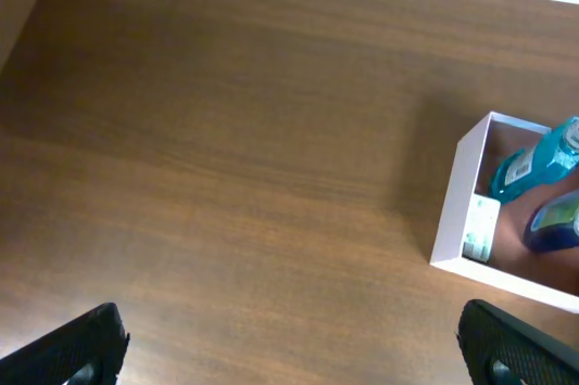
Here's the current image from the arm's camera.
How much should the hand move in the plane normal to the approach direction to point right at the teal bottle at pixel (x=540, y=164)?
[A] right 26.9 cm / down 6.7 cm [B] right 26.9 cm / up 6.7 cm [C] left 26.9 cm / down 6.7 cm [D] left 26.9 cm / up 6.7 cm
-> A
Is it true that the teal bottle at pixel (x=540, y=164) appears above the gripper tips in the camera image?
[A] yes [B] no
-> A
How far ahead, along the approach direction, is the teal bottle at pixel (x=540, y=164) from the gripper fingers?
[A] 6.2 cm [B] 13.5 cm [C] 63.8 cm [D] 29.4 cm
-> D
